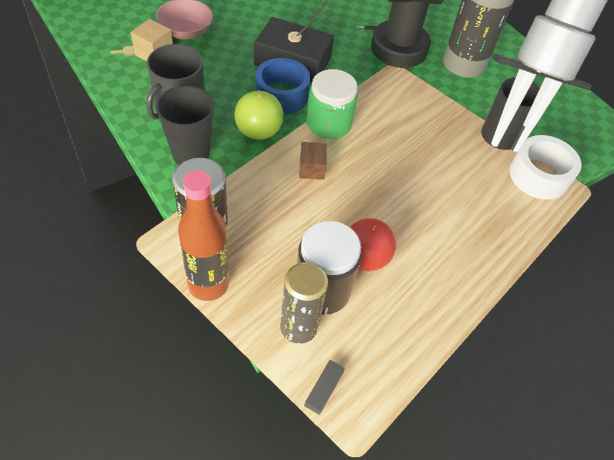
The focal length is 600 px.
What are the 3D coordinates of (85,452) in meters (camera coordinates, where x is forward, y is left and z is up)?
(1.381, 0.513, -0.517)

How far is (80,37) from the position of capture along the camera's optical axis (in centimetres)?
114.9

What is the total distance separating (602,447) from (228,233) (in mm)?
1163

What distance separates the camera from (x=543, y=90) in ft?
2.143

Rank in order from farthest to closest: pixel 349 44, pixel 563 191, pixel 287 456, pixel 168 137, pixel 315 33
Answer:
pixel 287 456 → pixel 349 44 → pixel 315 33 → pixel 563 191 → pixel 168 137

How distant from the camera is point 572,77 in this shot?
62.0 centimetres

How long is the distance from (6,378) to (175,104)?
3.053 ft

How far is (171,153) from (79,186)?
94.3 cm

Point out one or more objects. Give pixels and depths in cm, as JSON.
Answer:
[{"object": "jar", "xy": [332, 103], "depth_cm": 97.5}, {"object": "block", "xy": [150, 37], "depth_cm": 108.6}, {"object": "bottle", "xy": [203, 241], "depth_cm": 72.7}]

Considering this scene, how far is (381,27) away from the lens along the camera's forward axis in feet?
3.881

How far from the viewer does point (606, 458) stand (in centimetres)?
147.0

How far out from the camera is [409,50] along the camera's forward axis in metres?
1.148

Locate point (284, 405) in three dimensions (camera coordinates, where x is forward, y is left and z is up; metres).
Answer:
(1.481, 0.056, -0.438)

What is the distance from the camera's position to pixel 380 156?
1031mm

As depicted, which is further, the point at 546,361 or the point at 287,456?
the point at 546,361

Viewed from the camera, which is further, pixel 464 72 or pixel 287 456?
pixel 287 456

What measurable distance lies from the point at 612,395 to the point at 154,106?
1358 mm

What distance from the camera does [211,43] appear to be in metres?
1.170
